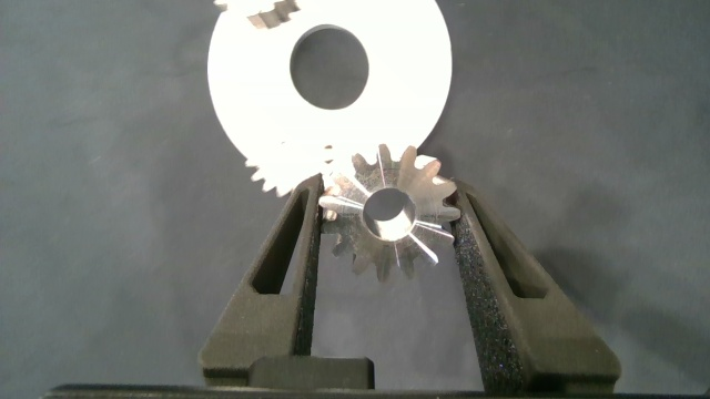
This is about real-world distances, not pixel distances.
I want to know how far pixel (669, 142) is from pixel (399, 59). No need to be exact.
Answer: 167 millimeters
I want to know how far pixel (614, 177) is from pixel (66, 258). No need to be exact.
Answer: 348 millimeters
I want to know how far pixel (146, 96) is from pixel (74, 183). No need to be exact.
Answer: 74 millimeters
